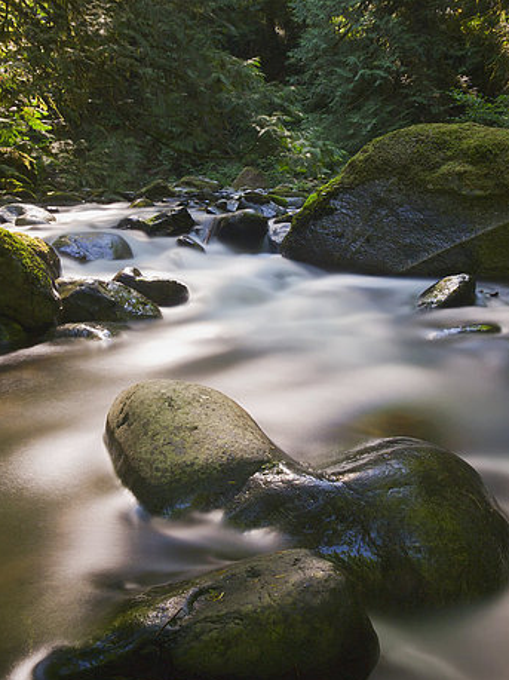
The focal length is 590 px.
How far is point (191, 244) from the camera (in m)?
7.79
